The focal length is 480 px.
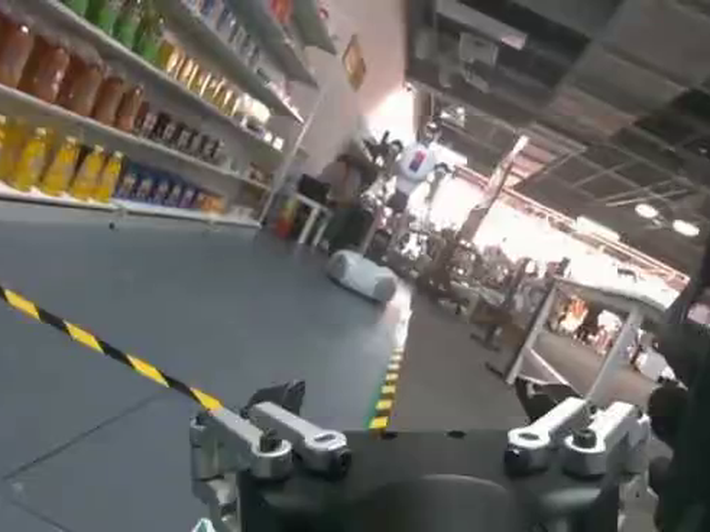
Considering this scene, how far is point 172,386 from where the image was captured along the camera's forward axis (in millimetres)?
1221

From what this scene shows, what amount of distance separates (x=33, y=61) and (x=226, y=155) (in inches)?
73.83

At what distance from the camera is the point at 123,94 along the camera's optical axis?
215.1cm

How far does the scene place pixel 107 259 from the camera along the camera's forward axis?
1975mm

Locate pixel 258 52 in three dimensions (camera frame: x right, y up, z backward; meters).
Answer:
(-0.634, 1.404, -3.230)

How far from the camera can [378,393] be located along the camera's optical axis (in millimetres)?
1861

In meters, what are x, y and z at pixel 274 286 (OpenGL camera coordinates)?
(-0.485, -0.128, -2.951)

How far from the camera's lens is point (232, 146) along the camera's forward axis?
369.6cm

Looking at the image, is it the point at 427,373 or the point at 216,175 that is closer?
the point at 427,373

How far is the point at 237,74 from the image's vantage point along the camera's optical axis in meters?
3.165

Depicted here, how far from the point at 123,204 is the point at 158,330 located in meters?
1.210

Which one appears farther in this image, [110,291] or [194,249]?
[194,249]

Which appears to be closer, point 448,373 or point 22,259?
point 22,259

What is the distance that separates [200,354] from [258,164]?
10.372ft

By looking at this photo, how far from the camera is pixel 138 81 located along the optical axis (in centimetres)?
236.5

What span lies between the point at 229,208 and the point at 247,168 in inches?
17.41

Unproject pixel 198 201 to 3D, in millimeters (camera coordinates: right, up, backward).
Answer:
(-1053, 435, -3343)

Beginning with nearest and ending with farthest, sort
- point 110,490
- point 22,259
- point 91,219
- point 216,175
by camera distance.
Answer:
point 110,490, point 22,259, point 91,219, point 216,175

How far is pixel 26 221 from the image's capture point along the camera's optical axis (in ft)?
6.442

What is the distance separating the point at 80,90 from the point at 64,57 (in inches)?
6.23

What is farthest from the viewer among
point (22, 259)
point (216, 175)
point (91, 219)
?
point (216, 175)

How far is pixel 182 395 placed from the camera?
120.3cm

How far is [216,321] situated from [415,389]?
94.2 centimetres
